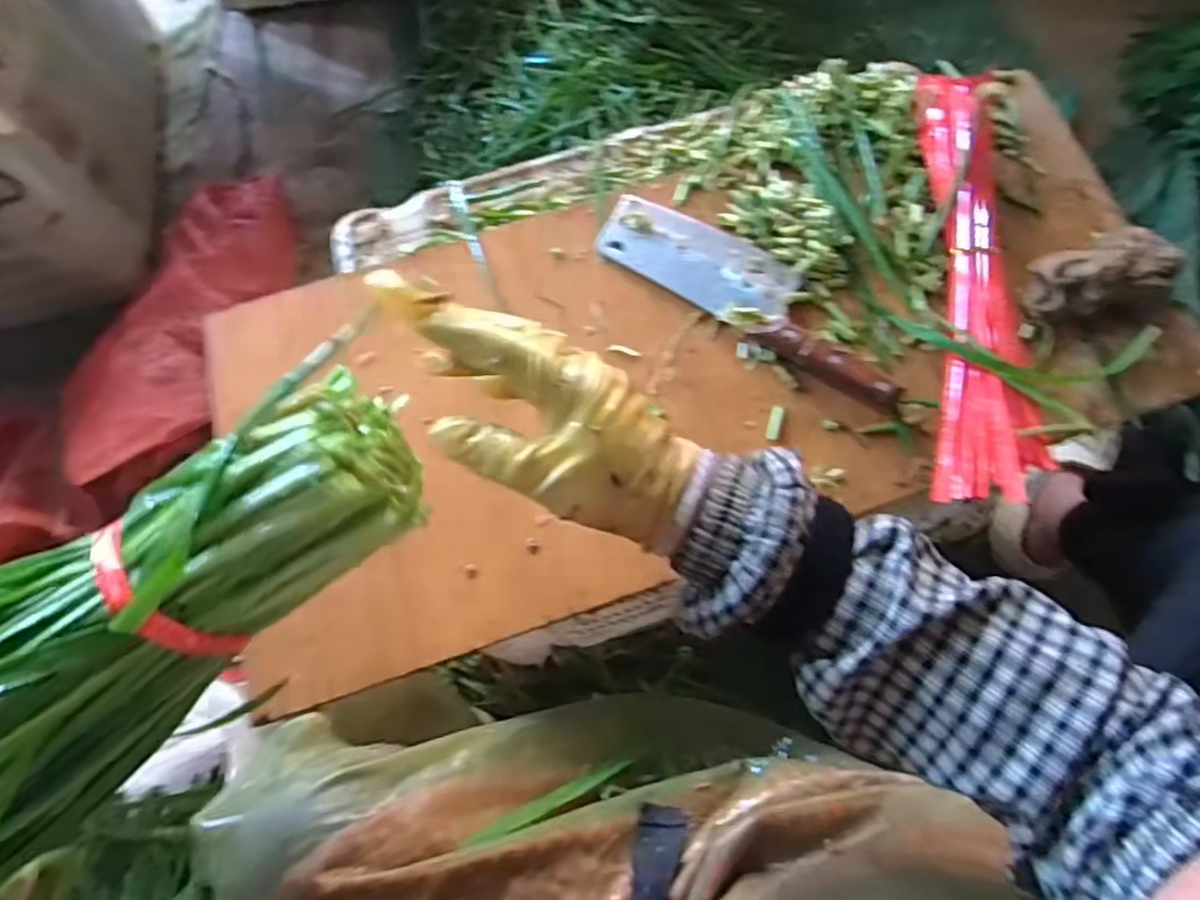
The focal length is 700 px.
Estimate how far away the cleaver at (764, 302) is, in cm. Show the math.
Edge pixels: (606, 219), (903, 393)
Physical span ≈ 27.9 cm
Span in pixels = sqrt((903 - 606)^2 + (393 - 219)^2) = 344 px
Distance from the camera = focal length * physical span / span in pixels = 700 * 27.9 / 344 = 56.8 cm
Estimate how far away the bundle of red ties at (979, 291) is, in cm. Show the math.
Edge pixels: (973, 80), (992, 495)
Physical span ≈ 32.7 cm
Span in pixels = sqrt((992 - 973)^2 + (495 - 80)^2) = 415 px
Distance from the camera = focal length * physical span / span in pixels = 700 * 32.7 / 415 = 55.2 cm
